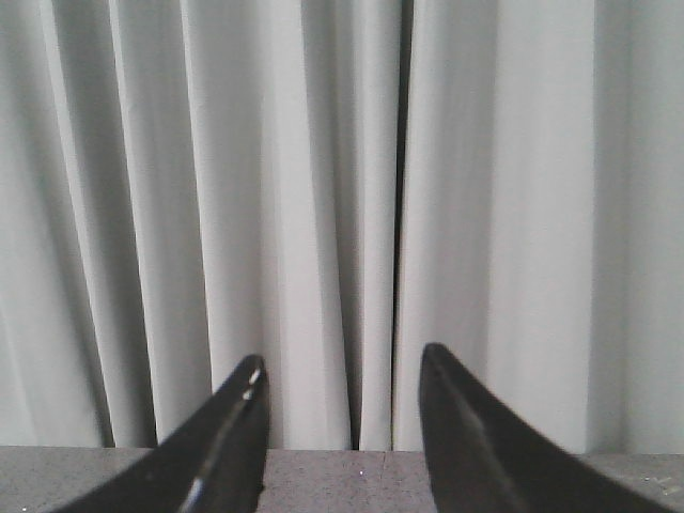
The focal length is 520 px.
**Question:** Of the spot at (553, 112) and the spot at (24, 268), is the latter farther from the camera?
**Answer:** yes

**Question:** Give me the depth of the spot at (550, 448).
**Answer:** Somewhere near 74 mm.

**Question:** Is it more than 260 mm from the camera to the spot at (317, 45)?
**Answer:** yes

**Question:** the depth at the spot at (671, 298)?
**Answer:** Estimated at 643 mm.

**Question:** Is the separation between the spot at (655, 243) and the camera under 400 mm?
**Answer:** no

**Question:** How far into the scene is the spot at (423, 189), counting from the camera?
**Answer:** Around 633 mm.

